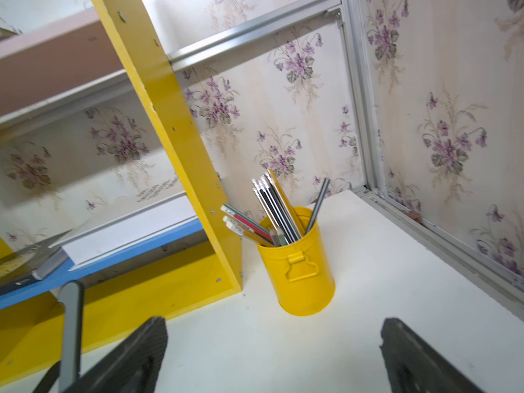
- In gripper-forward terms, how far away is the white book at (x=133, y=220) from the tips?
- 233 mm
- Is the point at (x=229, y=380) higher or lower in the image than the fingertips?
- lower
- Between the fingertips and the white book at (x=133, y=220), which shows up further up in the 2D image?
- the white book at (x=133, y=220)
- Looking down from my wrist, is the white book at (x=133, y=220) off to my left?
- yes
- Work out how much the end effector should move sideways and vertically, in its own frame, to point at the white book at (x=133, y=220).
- 211 mm to the left / 93 mm down
